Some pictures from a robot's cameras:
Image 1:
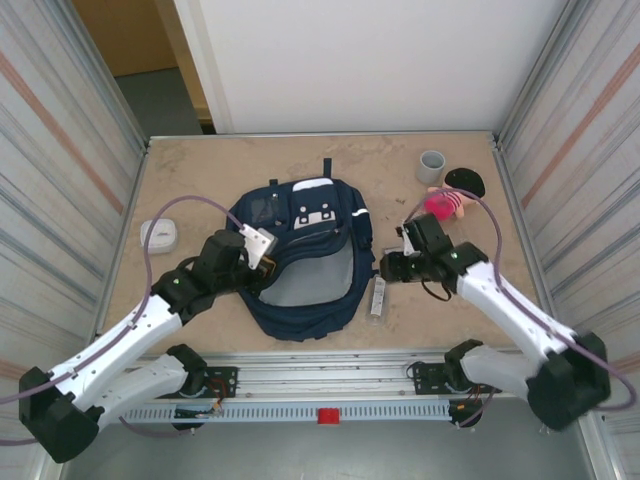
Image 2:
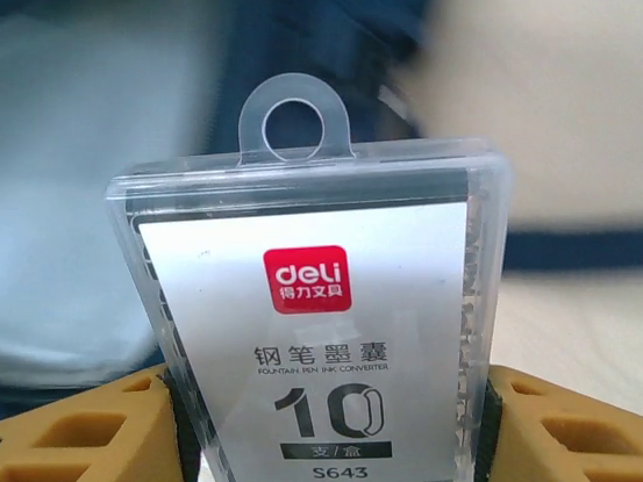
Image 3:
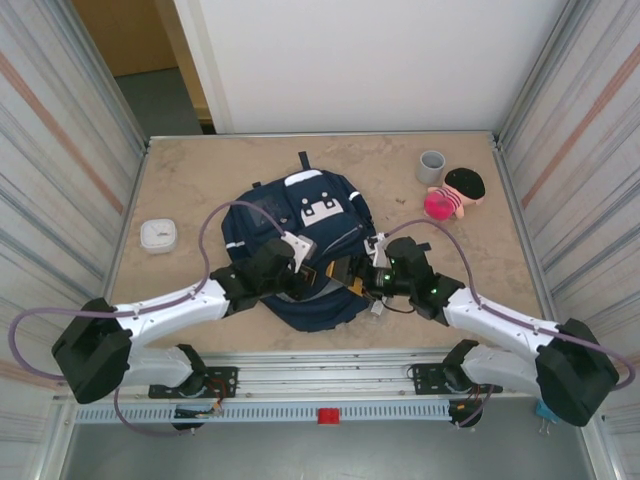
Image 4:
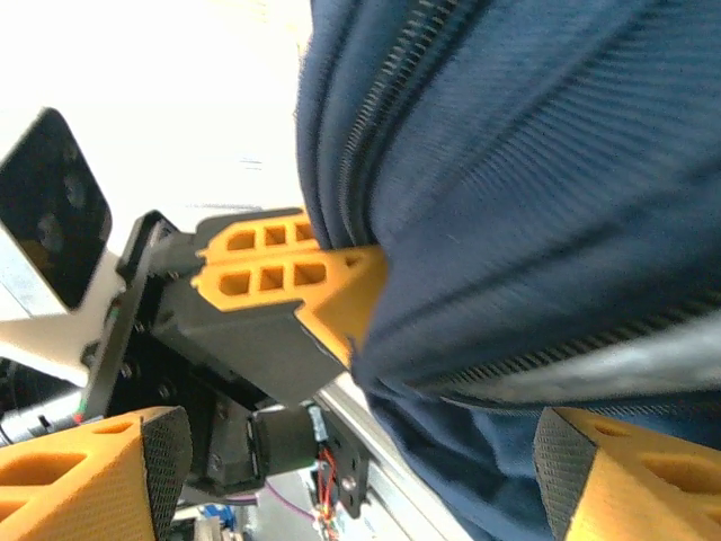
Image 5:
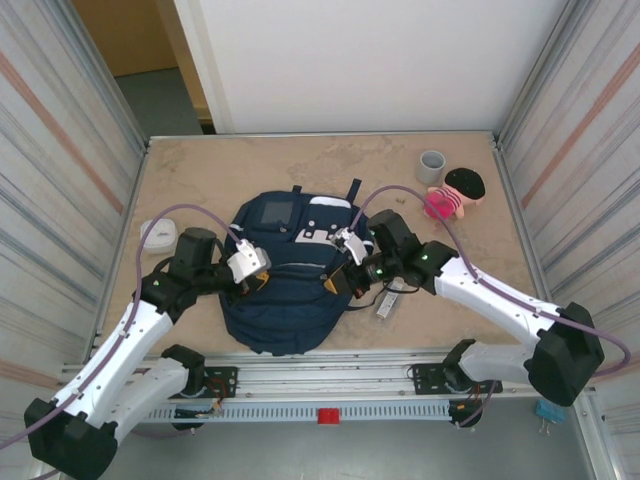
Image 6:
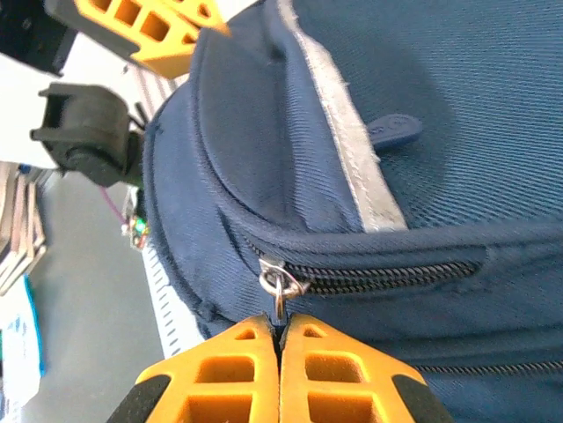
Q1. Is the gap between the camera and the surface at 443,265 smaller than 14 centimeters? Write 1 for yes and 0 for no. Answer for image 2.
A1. 1

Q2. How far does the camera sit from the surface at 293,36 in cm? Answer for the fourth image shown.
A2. It's 52.1 centimeters away.

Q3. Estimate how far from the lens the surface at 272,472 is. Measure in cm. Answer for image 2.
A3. The camera is 10.0 centimeters from the surface at 272,472.

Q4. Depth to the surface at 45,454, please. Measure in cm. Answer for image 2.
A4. Estimated at 6.3 centimeters.

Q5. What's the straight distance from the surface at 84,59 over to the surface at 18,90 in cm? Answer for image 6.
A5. That's roughly 32.3 centimeters.

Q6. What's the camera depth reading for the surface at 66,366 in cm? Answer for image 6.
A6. That's 47.9 centimeters.

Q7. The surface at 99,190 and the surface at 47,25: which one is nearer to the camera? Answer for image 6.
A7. Going with the surface at 47,25.

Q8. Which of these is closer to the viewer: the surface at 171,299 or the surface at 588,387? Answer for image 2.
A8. The closer one is the surface at 171,299.

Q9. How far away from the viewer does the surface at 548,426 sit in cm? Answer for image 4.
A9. Close to 8.9 centimeters.

